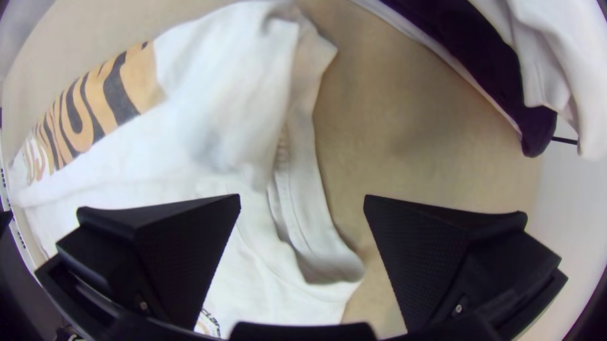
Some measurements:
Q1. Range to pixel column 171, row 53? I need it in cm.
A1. 12.5 centimetres

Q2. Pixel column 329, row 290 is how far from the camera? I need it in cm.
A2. 16.4 centimetres

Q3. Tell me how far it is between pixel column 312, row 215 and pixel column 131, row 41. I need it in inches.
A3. 8.3 inches

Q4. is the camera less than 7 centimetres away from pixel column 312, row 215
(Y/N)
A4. N

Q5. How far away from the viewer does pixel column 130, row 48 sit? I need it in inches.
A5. 5.0 inches

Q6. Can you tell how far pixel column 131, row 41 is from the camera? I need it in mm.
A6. 125 millimetres

